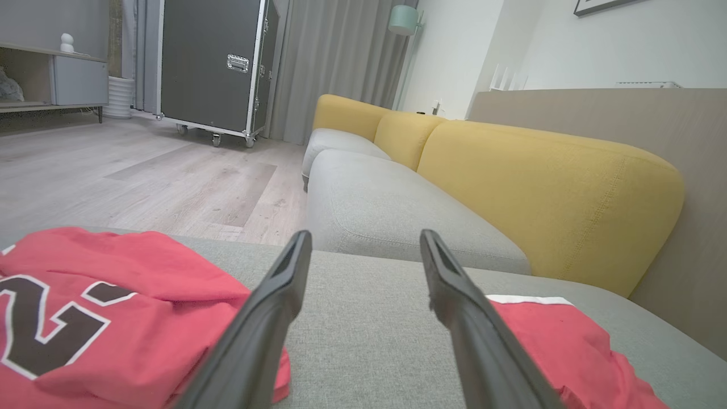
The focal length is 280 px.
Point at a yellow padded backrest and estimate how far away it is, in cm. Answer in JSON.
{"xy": [579, 196], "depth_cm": 69.3}
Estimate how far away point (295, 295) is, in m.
0.087
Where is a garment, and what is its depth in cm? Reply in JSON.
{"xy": [120, 305], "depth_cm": 17.3}
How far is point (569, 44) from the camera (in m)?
1.417
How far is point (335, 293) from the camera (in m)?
0.312
